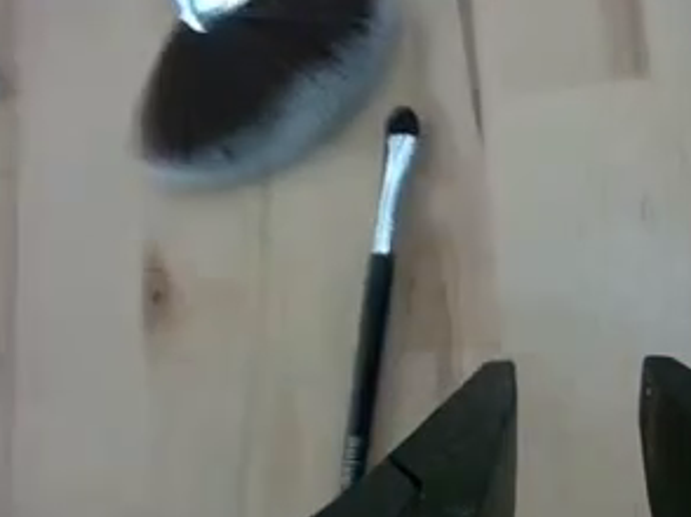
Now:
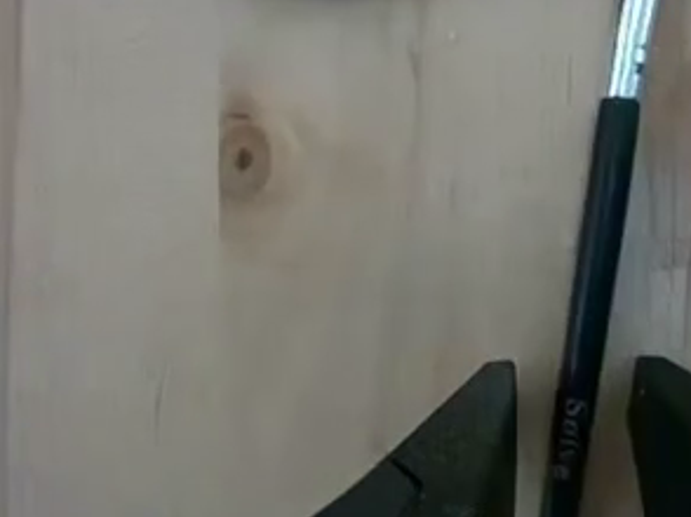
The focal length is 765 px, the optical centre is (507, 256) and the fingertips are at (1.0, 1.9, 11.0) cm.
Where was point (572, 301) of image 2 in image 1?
[354, 378]
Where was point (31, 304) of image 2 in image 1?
[27, 393]
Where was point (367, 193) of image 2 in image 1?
[233, 316]
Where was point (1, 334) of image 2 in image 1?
[8, 414]
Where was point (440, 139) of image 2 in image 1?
[277, 282]
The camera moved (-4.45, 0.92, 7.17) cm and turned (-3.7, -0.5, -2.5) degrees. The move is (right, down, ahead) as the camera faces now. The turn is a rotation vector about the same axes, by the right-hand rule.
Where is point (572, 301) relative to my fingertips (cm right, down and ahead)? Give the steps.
Same point in image 1: (354, 378)
Lens distortion: small
Corrected for the turn = (354, 378) rotated by (3.7, 0.5, 2.5) degrees = (358, 321)
Parallax in x = 358 - 572 = -214 px
Pixels from centre = 358 - 507 = -149 px
Depth = (focal length * move right - pixels from centre * move ahead) / parallax = (765 * (-4.45) - (-149) * 7.17) / (-214) = (-3404.25 - (-1068.33)) / (-214) = -2335.92 / (-214) = 10.9 cm
Right of the camera = (x - centre x) * depth / focal length = (572 - 507) * 10.9 / 765 = 0.9 cm
Down from the camera = (y - centre y) * depth / focal length = (301 - 256) * 10.9 / 765 = 0.6 cm
From the fingertips = (right, down, depth) - fingertips = (0.9, 0.6, 10.9) - (1.0, 1.9, 11.0) = (-0.1, -1.3, -0.1) cm
Would the fingertips close on that exact spot? maybe
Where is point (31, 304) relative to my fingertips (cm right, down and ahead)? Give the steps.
Same point in image 1: (27, 393)
Lens distortion: small, but the shift is too small to rely on once the turn is undone
Depth ≈ 11.3 cm
Right of the camera = (x - centre x) * depth / focal length = (31 - 507) * 11.3 / 765 = -7.0 cm
Down from the camera = (y - centre y) * depth / focal length = (304 - 256) * 11.3 / 765 = 0.7 cm
From the fingertips = (right, down, depth) - fingertips = (-7.0, 0.7, 11.3) - (1.0, 1.9, 11.0) = (-8.0, -1.2, 0.3) cm
Would the fingertips close on that exact spot? no
